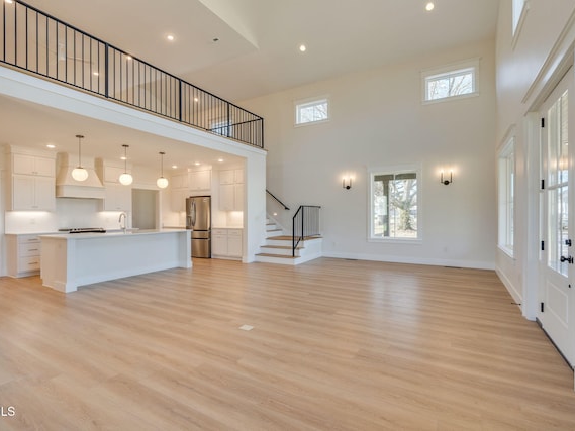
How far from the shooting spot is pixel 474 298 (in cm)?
432

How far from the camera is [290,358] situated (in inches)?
99.1

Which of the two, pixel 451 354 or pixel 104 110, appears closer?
pixel 451 354

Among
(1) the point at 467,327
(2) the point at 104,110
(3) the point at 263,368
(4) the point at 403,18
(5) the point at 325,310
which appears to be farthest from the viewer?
(4) the point at 403,18

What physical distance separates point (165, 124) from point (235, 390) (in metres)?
4.81

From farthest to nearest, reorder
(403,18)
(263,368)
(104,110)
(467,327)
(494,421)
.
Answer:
(403,18) → (104,110) → (467,327) → (263,368) → (494,421)

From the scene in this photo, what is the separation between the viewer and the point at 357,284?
521cm

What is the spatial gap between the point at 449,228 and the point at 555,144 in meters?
4.25

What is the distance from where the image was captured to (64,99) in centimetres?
401

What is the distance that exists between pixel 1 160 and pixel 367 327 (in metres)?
7.76

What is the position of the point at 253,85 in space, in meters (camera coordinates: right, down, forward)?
(-1.06, -4.02, 9.17)

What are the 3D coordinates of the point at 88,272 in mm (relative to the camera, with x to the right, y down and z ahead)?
(-3514, 998, 5229)

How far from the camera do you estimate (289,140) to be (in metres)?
9.10

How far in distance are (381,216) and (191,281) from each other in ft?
16.2

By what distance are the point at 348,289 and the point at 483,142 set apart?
462 centimetres

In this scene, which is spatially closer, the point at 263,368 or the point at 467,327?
the point at 263,368

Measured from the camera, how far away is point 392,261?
24.5 feet

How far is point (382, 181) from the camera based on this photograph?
25.4ft

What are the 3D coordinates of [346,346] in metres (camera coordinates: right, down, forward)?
(0.54, 1.21, 2.75)

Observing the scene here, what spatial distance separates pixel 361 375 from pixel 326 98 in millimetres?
7716

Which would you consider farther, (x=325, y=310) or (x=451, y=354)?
(x=325, y=310)

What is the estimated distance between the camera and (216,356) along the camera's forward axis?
100 inches

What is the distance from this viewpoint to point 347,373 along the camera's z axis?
2.27 meters
